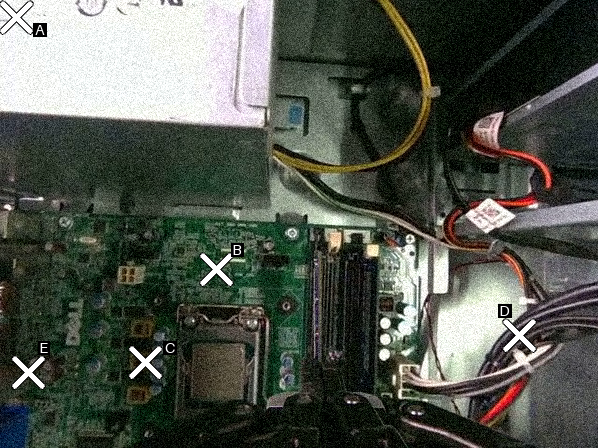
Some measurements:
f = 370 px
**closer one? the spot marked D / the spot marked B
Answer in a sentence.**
The spot marked D and the spot marked B differ in depth, and the closer of them is the spot marked D.

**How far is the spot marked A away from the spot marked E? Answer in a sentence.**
The spot marked A and the spot marked E are 20.0 cm apart.

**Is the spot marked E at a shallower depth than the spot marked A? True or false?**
False.

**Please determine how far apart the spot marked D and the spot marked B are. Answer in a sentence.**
In the real scene, the spot marked D and the spot marked B are separated by 16.4 cm, point to point.

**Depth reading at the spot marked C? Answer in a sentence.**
From the lens, the spot marked C is about 20.7 cm away.

